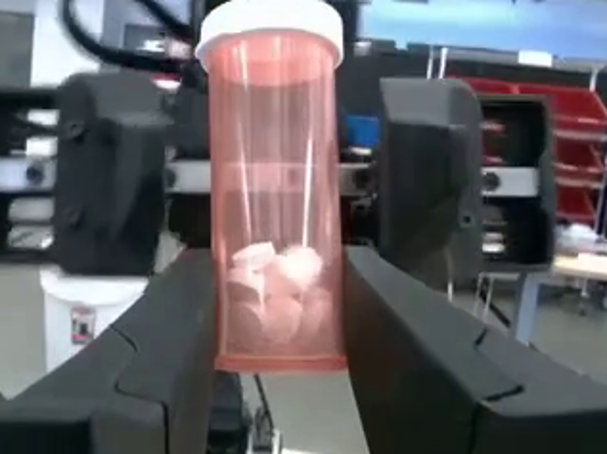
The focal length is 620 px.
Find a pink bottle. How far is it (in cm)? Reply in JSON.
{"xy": [269, 54], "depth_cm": 10.4}
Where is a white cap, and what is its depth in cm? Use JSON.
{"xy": [269, 10], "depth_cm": 10.4}
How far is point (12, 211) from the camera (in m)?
0.202
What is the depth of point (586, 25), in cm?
437.7
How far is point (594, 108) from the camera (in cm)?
395.2
